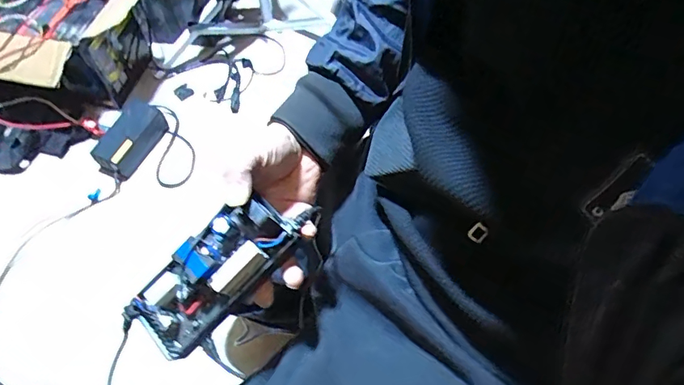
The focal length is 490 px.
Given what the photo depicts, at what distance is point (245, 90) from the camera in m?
1.18

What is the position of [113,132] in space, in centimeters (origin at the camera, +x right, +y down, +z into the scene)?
(-50.1, -13.2, 106.6)

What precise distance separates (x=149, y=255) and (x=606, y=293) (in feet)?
3.29

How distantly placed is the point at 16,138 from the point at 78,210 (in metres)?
0.23

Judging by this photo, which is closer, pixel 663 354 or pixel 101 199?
pixel 663 354

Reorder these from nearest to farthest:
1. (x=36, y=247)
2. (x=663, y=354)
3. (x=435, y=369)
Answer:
(x=663, y=354) < (x=435, y=369) < (x=36, y=247)

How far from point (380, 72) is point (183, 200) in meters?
0.73

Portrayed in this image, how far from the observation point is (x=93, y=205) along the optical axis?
40.39 inches

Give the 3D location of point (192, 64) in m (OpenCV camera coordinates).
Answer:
(-0.375, -0.322, 1.221)

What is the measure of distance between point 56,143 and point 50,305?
34.9 centimetres

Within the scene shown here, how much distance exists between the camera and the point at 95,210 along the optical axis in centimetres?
102.8

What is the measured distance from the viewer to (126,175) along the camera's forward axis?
104.0 centimetres

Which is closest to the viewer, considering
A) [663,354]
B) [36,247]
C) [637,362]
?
[663,354]

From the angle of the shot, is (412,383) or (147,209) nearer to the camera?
(412,383)

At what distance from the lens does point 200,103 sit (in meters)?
1.16

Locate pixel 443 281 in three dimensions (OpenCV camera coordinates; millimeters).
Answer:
(85, 75, 408)

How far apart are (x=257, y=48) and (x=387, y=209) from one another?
2.979 ft

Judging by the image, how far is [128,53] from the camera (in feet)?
3.75

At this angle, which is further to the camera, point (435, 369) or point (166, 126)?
point (166, 126)

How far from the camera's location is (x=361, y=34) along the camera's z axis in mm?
468

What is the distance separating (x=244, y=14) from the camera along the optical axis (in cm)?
132.2

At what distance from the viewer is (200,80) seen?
1.19 meters

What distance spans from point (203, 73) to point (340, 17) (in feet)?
2.58
